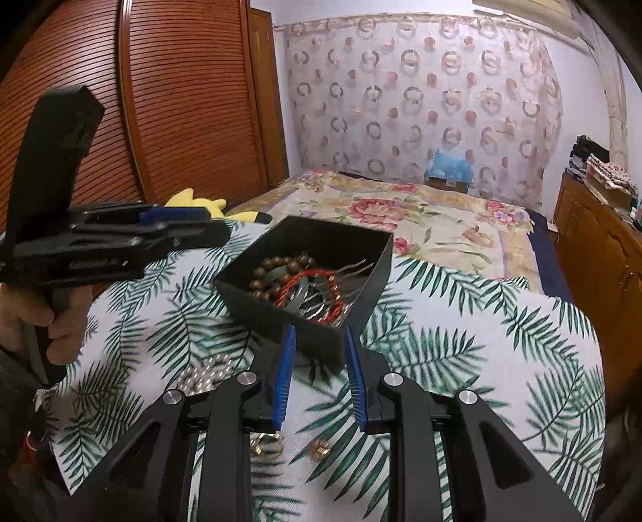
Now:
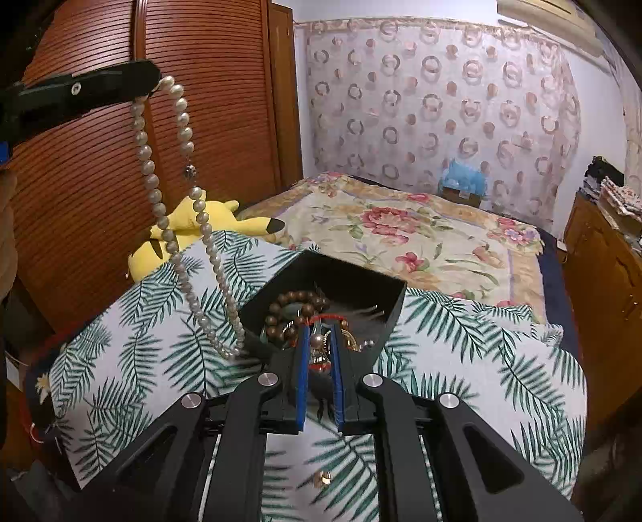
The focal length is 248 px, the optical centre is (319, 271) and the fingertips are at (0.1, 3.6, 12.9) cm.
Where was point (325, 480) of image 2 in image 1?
[322, 451]
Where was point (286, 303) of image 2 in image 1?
[272, 267]
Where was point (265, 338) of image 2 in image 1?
[250, 299]
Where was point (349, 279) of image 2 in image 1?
[335, 241]
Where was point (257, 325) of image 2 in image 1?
[241, 285]
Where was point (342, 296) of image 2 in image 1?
[330, 262]
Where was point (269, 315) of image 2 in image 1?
[253, 279]
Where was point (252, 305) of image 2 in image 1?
[236, 266]
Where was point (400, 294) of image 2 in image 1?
[386, 244]
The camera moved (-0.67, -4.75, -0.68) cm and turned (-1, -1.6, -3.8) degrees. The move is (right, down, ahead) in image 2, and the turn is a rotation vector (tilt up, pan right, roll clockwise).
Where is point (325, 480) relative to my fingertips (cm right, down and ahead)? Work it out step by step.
Same point in image 1: (322, 451)
Lens distortion: too large to triangulate
Estimated depth ≈ 14.6 cm
Right of the camera ≈ 0.4 cm
Down from the camera ≈ 16.8 cm
Offset = (right, down, depth) − fingertips = (0.4, 16.8, 14.6) − (0.1, 3.6, 12.9) = (0.3, 13.2, 1.7) cm
If I closed now, would that point be between the fingertips? no
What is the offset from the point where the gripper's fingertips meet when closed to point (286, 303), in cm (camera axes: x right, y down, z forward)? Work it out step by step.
Same point in image 1: (272, 267)
Lens distortion: small
Without the rotation = (272, 267) rotated by (1, 1.6, 3.8) degrees = (280, 260)
Disparity in y = 260 − 303 = -43 px
Pixels from centre = 260 − 271 = -11 px
Depth = (focal length × move down − pixels from centre × move ahead) ÷ disparity = (248 × (-4.75) − (-11) × (-0.68)) ÷ (-43) = (-1178 − 7.48) ÷ (-43) = -1185.48 ÷ (-43) = 27.6 cm
Right of the camera = (x − centre x) × depth ÷ focal length = (286 − 319) × 27.6 ÷ 248 = -3.7 cm
Down from the camera = (y − centre y) × depth ÷ focal length = (303 − 271) × 27.6 ÷ 248 = 3.6 cm
Offset = (right, down, depth) − fingertips = (-3.7, 3.6, 27.6) − (0.1, 3.6, 12.9) = (-3.8, 0.0, 14.7) cm
If I closed now, would that point be between the fingertips? no
